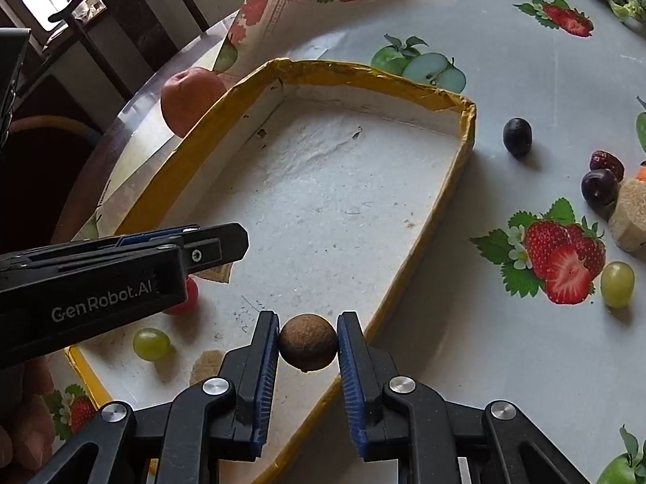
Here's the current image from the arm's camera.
<question>the small round brown fruit located at (x=307, y=341), width
Report lengths in m. Digits only.</question>
<answer>0.021</answer>
<question>The green grape located at (x=151, y=343) and the small round brown fruit located at (x=307, y=341): which of them is farther from the lens?</question>
<answer>green grape</answer>
<question>Estimate how far the green grape located at (x=151, y=343) lies from the small round brown fruit located at (x=307, y=341) in the physical scene. Report lengths in m. Digits only.</question>
<answer>0.140</answer>
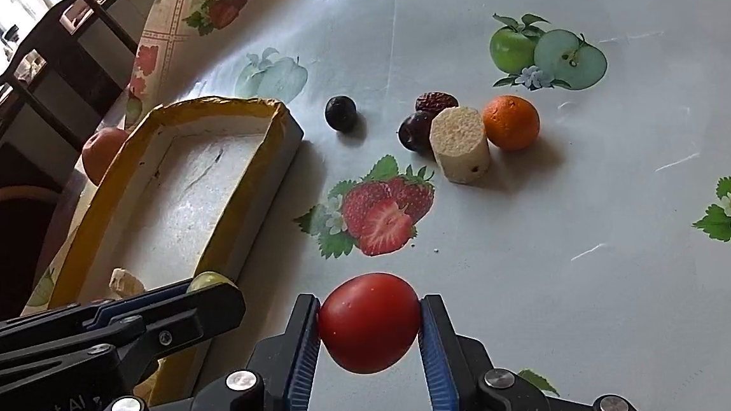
<question>the smooth red tomato located at (x=368, y=322), width
Report lengths in m. Digits only.</question>
<answer>0.032</answer>
<question>The smooth red tomato located at (x=368, y=322) and the small orange located at (x=509, y=118): which of them is farther from the lens?</question>
<answer>small orange</answer>
<question>Estimate how far the small orange located at (x=509, y=118) lies from the smooth red tomato located at (x=368, y=322) in the physical scene. Report lengths in m. Digits only.</question>
<answer>0.162</answer>
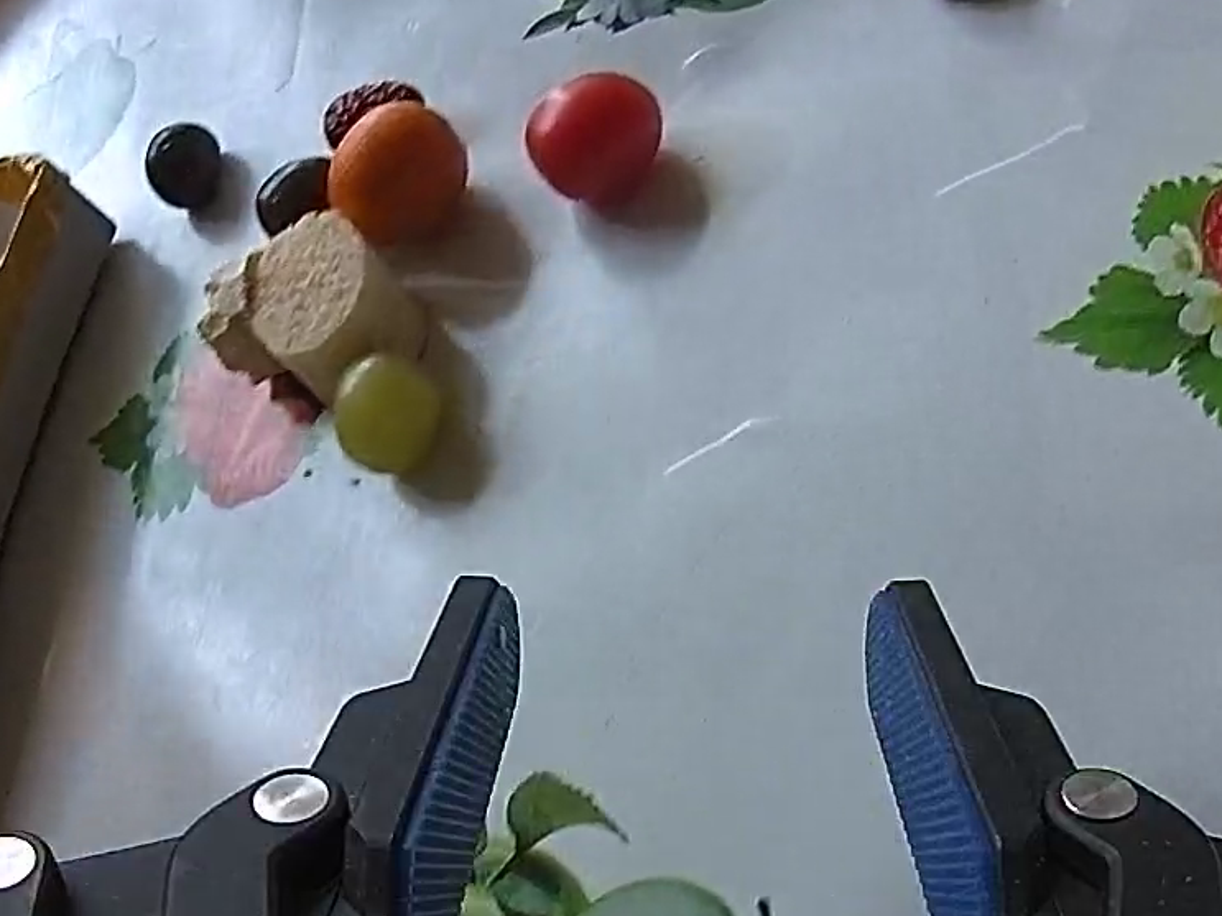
<question>the red tomato located at (x=589, y=135), width
Report lengths in m. Digits only.</question>
<answer>0.030</answer>
<question>Estimate how far the small orange located at (x=397, y=173) lies from the green grape located at (x=388, y=403) in the physical scene. Report lengths in m. Digits only.</question>
<answer>0.059</answer>
